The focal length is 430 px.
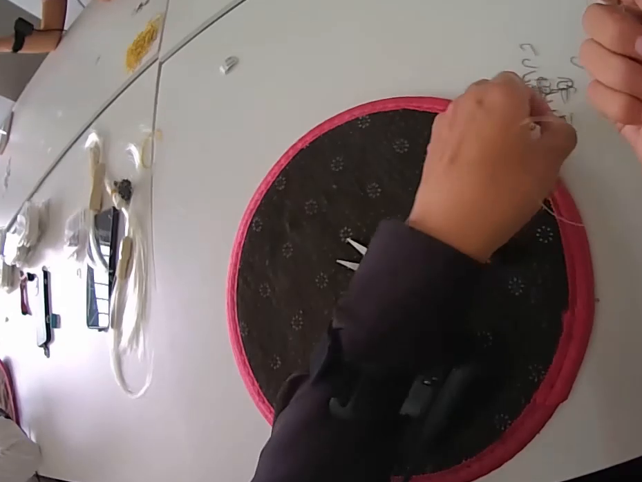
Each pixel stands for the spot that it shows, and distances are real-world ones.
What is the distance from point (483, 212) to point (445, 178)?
0.089 ft

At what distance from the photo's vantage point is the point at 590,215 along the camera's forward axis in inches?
9.32

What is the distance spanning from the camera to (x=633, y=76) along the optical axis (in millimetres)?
139

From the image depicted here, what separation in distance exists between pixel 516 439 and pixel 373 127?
10.13 inches

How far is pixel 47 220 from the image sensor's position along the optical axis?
2.378 feet

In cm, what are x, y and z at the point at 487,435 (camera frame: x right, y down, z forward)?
(10.4, 13.1, 24.3)

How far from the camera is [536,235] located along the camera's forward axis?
0.250 meters

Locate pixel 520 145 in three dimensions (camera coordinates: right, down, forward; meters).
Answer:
(0.099, -0.049, 0.192)

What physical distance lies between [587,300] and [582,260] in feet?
0.087

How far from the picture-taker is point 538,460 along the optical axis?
9.00 inches

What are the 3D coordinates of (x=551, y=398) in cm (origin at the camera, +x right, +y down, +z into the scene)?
(14.1, 10.2, 22.6)

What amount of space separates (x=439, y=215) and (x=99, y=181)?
57.0 centimetres

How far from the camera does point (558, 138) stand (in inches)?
8.10

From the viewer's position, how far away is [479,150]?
0.196 meters

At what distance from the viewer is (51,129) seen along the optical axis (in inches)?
31.58

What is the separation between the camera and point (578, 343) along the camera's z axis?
225 mm

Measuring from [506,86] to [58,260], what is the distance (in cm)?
74.9
